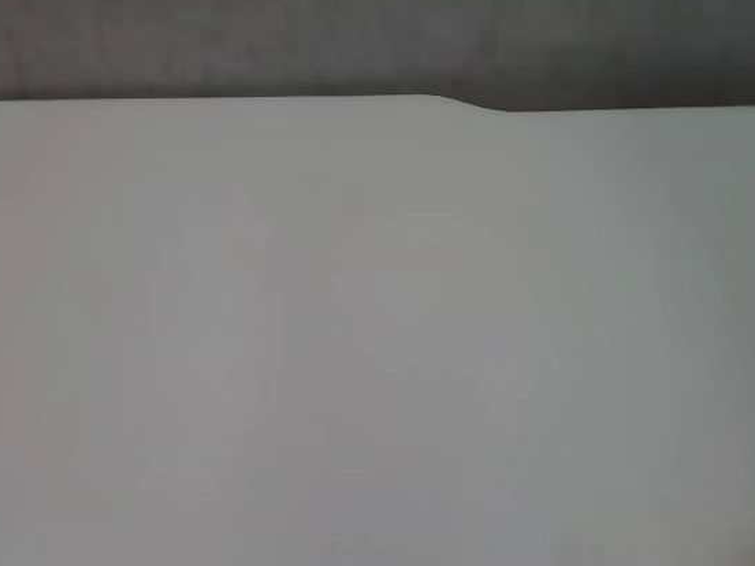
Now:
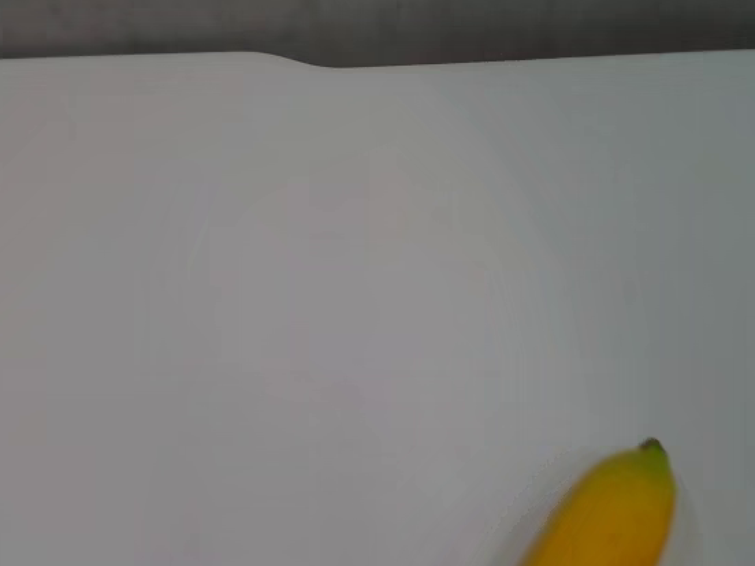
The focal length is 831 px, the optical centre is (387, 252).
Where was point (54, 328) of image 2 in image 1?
[261, 356]
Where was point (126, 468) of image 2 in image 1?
[333, 495]
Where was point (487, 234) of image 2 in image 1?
[674, 285]
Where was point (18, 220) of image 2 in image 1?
[223, 252]
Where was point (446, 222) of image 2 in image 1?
[630, 270]
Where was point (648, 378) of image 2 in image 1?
out of view
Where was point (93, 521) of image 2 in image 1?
[305, 544]
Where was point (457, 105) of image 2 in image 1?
[634, 152]
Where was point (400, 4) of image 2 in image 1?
[574, 50]
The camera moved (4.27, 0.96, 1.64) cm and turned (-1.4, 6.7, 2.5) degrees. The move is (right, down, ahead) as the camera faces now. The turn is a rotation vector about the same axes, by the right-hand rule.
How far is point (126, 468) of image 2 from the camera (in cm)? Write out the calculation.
Match in image 1: (333, 495)
Lens distortion: small
Corrected for the turn = (333, 495) rotated by (1.4, -6.7, -2.5) degrees = (245, 481)
Disparity in x = 245 - 126 = 119 px
Pixels from centre = 245 - 387 = -142 px
Depth = (focal length · move right - pixels from centre · move ahead) / disparity = (831 · 4.27 - (-142) · 1.64) / 119 = (3548.37 - (-232.88)) / 119 = 3781.25 / 119 = 31.8 cm
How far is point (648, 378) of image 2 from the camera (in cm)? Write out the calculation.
Match in image 1: out of view, so can't triangulate
Depth by eye ≈ 35.4 cm
